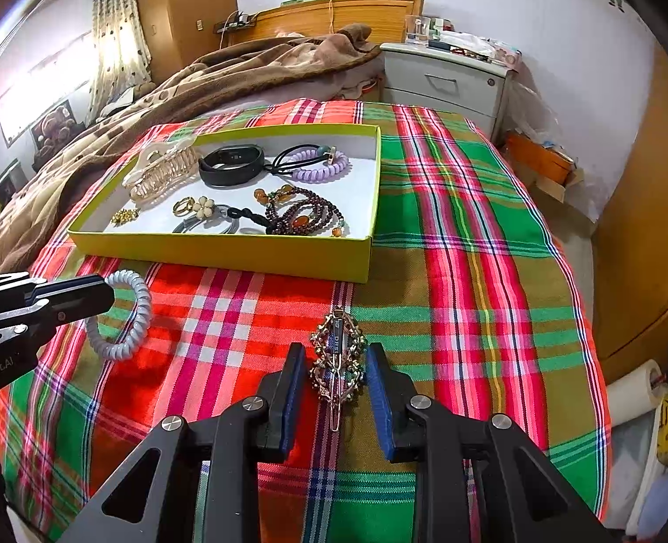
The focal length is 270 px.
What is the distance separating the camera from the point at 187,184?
0.229m

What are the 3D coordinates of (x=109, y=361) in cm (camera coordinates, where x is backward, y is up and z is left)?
(-11.7, -5.3, 13.8)

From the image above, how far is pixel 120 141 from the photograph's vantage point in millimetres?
409

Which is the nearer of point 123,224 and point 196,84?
point 123,224

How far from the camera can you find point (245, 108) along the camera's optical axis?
0.518 metres

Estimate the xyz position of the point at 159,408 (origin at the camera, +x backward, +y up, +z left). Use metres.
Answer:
(-0.105, -0.069, 0.090)

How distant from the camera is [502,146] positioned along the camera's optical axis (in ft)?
2.613

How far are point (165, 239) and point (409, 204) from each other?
0.549ft

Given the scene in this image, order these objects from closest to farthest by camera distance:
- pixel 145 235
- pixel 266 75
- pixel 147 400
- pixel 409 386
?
1. pixel 409 386
2. pixel 147 400
3. pixel 145 235
4. pixel 266 75

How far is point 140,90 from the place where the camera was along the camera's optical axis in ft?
4.739

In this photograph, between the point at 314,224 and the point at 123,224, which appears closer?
the point at 314,224

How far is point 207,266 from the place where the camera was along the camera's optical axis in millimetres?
160

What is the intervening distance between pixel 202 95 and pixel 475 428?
0.731 meters

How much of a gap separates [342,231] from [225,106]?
54.1cm

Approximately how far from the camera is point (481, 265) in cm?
15.5

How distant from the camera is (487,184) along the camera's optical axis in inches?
8.21

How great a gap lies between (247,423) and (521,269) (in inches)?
7.05

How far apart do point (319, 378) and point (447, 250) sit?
110mm

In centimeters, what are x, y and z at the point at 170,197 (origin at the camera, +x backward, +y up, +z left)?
(-21.7, 7.1, 15.4)

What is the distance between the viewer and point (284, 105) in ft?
1.116

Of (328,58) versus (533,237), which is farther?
(328,58)

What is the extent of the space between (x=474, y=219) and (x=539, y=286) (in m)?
0.069

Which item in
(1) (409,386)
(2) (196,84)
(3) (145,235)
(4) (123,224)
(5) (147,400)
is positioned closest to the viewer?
(1) (409,386)
